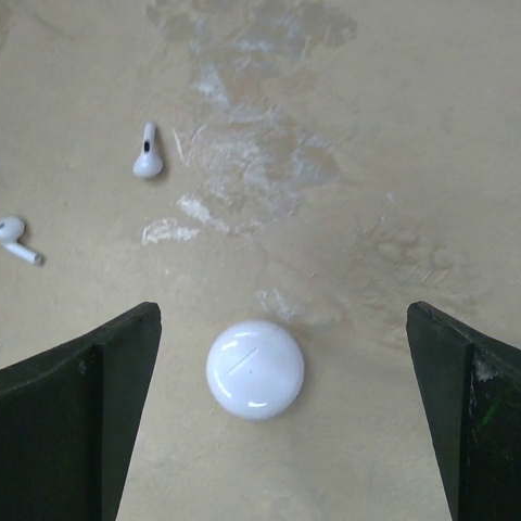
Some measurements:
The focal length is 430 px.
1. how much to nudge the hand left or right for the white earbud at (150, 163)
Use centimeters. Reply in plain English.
7.4 cm left.
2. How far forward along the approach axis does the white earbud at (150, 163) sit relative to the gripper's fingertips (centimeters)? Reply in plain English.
That'd be 11.0 cm.
